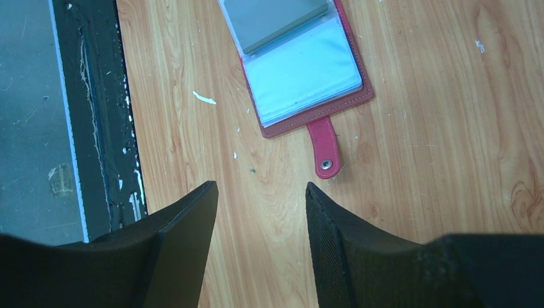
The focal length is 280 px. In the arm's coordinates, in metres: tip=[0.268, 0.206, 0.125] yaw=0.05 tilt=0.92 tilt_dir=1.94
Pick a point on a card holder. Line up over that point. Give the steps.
Card holder: pixel (305, 72)
Where the gripper would land: (309, 173)
Gap right in the picture: about -0.001 m
Gap up in the picture: about 0.087 m
Picture right, in the arm's axes = (cos(yaw), sin(yaw)) = (cos(0.05), sin(0.05)) = (0.999, 0.050)
Picture up, in the arm's axes = (-sin(yaw), cos(yaw)) = (-0.050, 0.999)
Move = gap right * picture right + gap up * picture up = -0.001 * (0.999, 0.050) + 0.087 * (-0.050, 0.999) = (-0.005, 0.087) m
New position = tip + move = (0.268, 0.206) + (-0.005, 0.087) = (0.263, 0.293) m
Length of the move = sqrt((-0.005)^2 + 0.087^2) = 0.087 m
Lined up before moving (within 0.02 m)? 0.087 >= 0.02, so no
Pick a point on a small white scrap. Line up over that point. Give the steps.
Small white scrap: pixel (203, 99)
Where the gripper would land: (309, 173)
Gap right in the picture: about -0.117 m
Gap up in the picture: about 0.075 m
Picture right, in the arm's axes = (cos(yaw), sin(yaw)) = (cos(0.05), sin(0.05)) = (0.999, 0.050)
Picture up, in the arm's axes = (-sin(yaw), cos(yaw)) = (-0.050, 0.999)
Move = gap right * picture right + gap up * picture up = -0.117 * (0.999, 0.050) + 0.075 * (-0.050, 0.999) = (-0.121, 0.069) m
New position = tip + move = (0.268, 0.206) + (-0.121, 0.069) = (0.147, 0.275) m
Length of the move = sqrt((-0.121)^2 + 0.069^2) = 0.139 m
Lined up before moving (within 0.02 m)? 0.139 >= 0.02, so no
